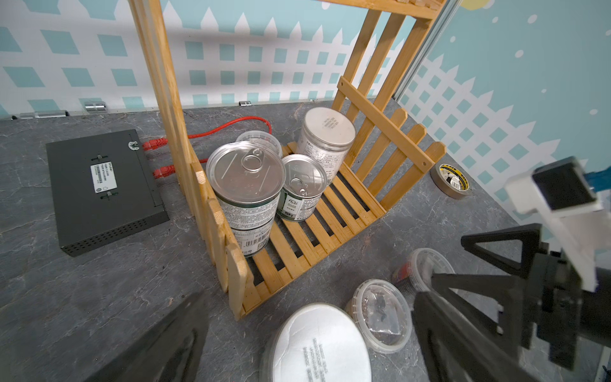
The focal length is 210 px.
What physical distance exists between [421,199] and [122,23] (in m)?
0.62

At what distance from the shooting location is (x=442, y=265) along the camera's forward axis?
11.90 inches

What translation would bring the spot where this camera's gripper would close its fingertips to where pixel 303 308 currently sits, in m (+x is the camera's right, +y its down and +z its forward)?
(-0.005, 0.051, 0.093)

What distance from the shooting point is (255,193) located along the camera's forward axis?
0.644 feet

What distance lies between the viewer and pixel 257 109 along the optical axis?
0.50 meters

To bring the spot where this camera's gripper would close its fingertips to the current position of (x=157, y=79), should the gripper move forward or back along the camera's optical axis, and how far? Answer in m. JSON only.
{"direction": "forward", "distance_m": 0.071}

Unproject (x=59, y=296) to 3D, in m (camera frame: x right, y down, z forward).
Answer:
(-0.259, 0.108, 0.222)

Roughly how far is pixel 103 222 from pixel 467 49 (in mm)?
869

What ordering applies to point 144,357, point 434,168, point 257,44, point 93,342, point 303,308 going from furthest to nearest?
point 434,168 > point 257,44 > point 93,342 > point 303,308 > point 144,357

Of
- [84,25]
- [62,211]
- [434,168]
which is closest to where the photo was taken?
[62,211]

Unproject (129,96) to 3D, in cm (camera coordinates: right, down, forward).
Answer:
(-34.1, -15.7, 40.4)

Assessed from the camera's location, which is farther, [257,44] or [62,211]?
[257,44]

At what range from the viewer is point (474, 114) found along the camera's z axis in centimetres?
61.9

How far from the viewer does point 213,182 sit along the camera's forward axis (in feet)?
0.62

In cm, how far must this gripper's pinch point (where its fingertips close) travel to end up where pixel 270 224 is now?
16.1

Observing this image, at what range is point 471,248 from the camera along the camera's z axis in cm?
28.5

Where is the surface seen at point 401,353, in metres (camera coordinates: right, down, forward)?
(0.122, 0.207, 0.279)

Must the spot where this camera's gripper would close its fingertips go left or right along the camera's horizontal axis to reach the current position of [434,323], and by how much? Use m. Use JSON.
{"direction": "right", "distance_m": 0.044}

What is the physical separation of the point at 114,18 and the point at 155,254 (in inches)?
13.37

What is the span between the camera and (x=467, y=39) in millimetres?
594

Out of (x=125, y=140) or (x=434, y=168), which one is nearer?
(x=125, y=140)

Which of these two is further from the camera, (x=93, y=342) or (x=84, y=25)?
(x=84, y=25)

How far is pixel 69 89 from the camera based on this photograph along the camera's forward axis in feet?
1.17

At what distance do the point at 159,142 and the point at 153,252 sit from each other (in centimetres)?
16.8

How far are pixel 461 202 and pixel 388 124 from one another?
313 millimetres

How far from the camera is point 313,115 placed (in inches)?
13.21

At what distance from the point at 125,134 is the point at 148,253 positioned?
18.4 centimetres
